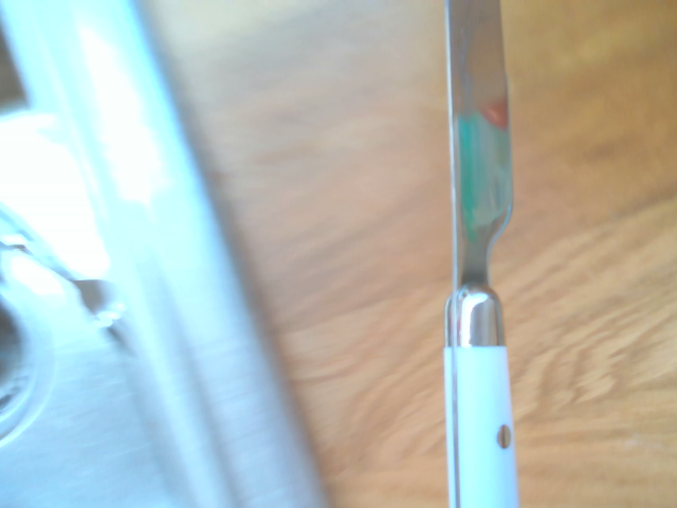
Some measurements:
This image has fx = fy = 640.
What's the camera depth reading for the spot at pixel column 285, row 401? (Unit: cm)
22.4cm
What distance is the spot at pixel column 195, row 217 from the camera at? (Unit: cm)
23.3cm
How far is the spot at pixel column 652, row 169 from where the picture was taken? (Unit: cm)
22.5cm
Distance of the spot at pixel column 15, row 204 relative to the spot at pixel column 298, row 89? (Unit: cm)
11.1cm
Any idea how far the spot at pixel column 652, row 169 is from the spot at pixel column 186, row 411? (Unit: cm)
18.2cm
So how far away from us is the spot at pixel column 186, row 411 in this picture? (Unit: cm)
22.5cm
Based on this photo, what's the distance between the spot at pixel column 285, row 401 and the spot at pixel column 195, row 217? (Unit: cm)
7.3cm
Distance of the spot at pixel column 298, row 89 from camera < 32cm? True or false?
true
